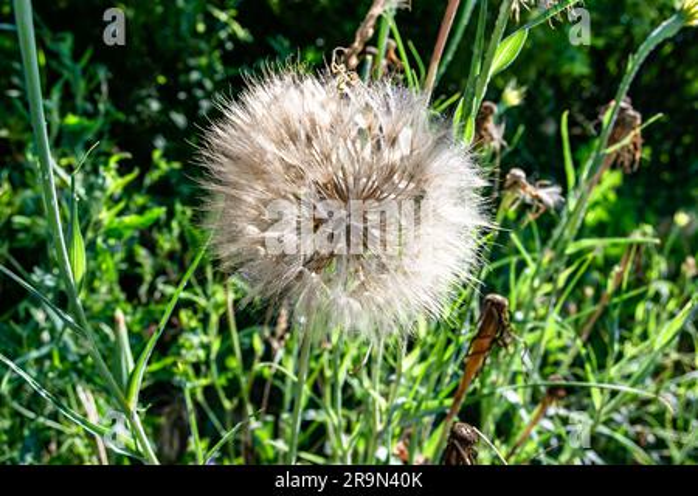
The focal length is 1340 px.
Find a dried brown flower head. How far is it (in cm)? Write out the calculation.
Pixel: (625, 137)
Edge pixels: (624, 99), (627, 172)
Size in pixels = √((627 − 624)² + (172 − 99)²) = 73 px
True size ≈ 2.7 cm
Distance from the camera = focal length × true size ÷ size in pixels = 1340 × 2.7 ÷ 73 = 49.6 cm
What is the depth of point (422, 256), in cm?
40.5
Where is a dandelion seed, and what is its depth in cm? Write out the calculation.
Pixel: (329, 191)
Edge pixels: (214, 126), (469, 275)
Size in pixels = √((469 − 214)² + (275 − 126)²) = 295 px
True size ≈ 8.9 cm
Distance from the camera = focal length × true size ÷ size in pixels = 1340 × 8.9 ÷ 295 = 40.4 cm
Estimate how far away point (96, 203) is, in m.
0.568
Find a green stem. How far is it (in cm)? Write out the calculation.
Pixel: (607, 130)
Edge pixels: (554, 251), (678, 13)
Size in pixels = √((678 − 554)² + (251 − 13)²) = 268 px
True size ≈ 8.9 cm
Distance from the camera = focal length × true size ÷ size in pixels = 1340 × 8.9 ÷ 268 = 44.5 cm
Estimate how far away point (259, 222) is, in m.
0.406
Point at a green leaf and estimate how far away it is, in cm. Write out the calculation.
Pixel: (155, 337)
Edge pixels: (126, 400), (207, 242)
Size in pixels = √((207 − 126)² + (400 − 242)²) = 178 px
True size ≈ 5.2 cm
Distance from the camera = focal length × true size ÷ size in pixels = 1340 × 5.2 ÷ 178 = 39.1 cm
